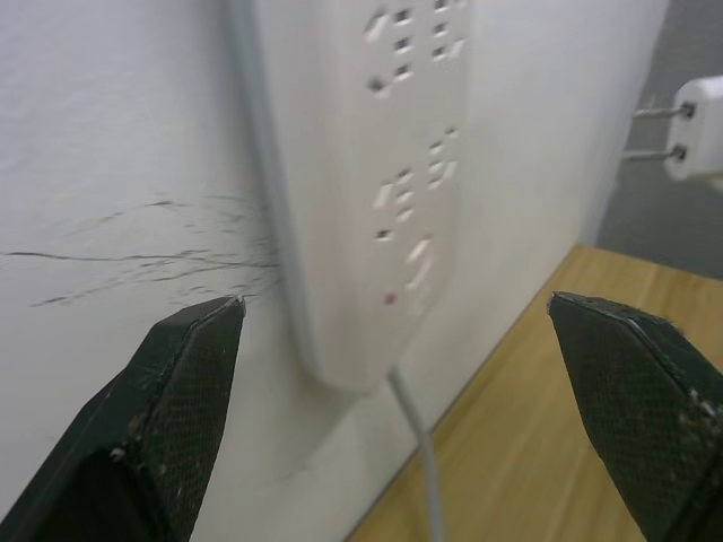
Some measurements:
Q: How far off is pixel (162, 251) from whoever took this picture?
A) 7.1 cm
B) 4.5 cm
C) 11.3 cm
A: C)
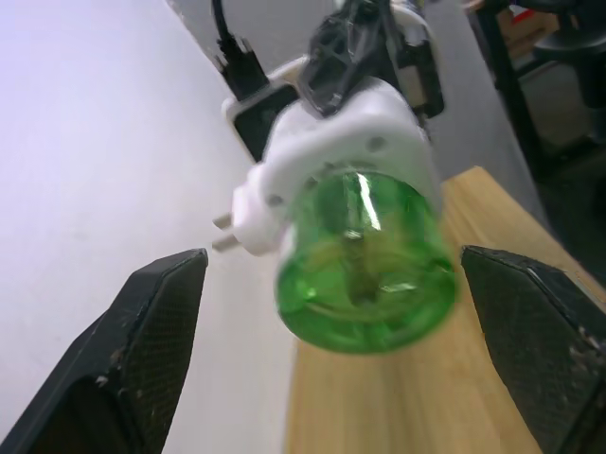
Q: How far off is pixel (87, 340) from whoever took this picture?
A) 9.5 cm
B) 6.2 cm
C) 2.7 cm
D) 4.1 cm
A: B)
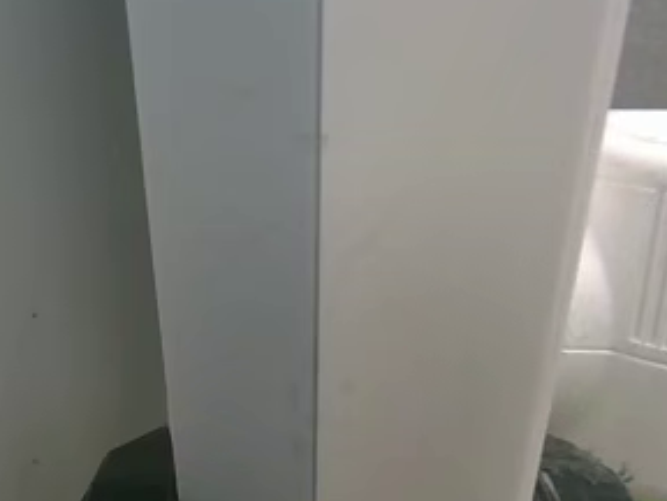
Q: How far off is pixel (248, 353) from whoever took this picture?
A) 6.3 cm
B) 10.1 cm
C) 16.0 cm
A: A)
